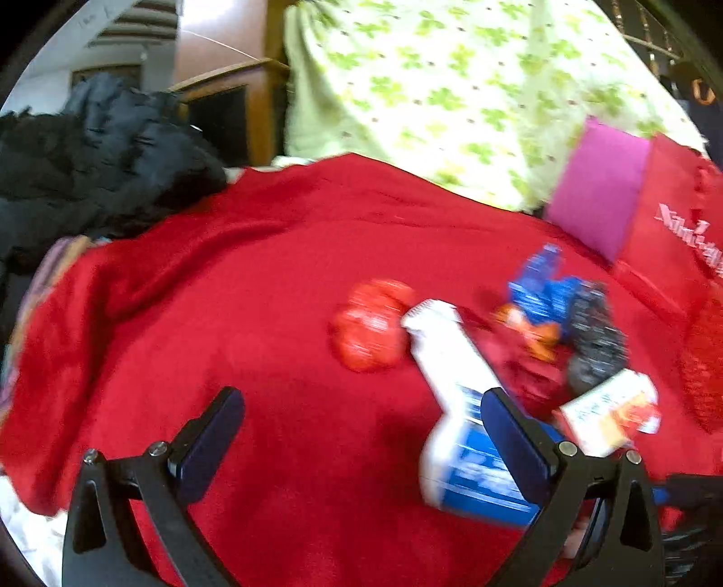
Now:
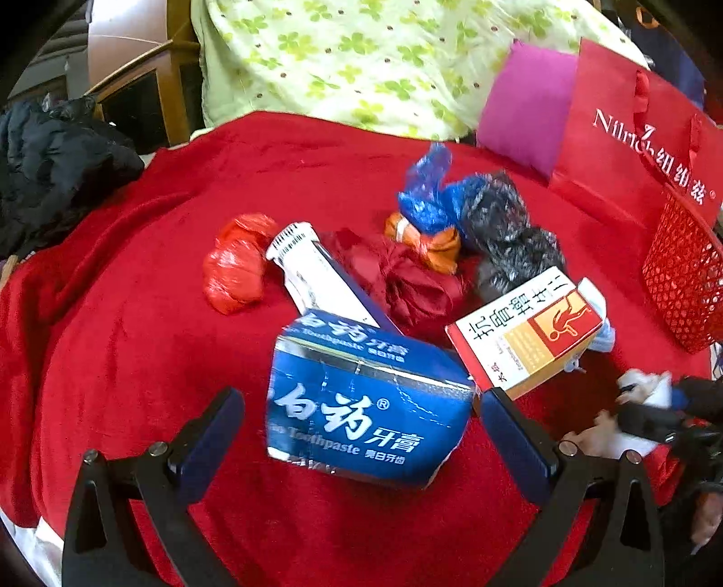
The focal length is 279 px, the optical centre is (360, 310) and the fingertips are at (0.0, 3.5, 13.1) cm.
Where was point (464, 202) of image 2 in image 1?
[568, 304]
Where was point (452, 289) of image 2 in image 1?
[555, 379]
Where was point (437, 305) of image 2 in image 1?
[543, 390]
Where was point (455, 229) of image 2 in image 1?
[557, 325]
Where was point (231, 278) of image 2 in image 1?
[377, 342]
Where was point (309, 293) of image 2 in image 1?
[449, 368]
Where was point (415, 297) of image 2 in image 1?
[527, 381]
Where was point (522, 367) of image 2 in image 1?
[606, 444]
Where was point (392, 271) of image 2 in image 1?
[517, 359]
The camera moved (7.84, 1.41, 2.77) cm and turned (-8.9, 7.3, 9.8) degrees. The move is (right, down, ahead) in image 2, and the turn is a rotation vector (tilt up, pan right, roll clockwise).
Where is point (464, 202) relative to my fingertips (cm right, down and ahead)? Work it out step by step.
In image 1: (568, 304)
Lens distortion: too large to triangulate
Depth ≈ 18.9 cm
Right of the camera ≈ 7.9 cm
Down from the camera ≈ -8.1 cm
From the fingertips = (right, down, depth) − fingertips = (7.9, -8.1, 18.9) − (0.0, 3.5, 13.1) = (7.9, -11.6, 5.8) cm
Would the fingertips close on that exact spot? no
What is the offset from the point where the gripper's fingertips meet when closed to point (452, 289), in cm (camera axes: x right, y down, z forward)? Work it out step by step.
In image 1: (555, 379)
Lens distortion: too large to triangulate
Depth ≈ 17.4 cm
Right of the camera ≈ 5.9 cm
Down from the camera ≈ -1.3 cm
From the fingertips = (right, down, depth) − fingertips = (5.9, -1.3, 17.4) − (0.0, 3.5, 13.1) = (5.9, -4.8, 4.3) cm
Would the fingertips close on that exact spot? no
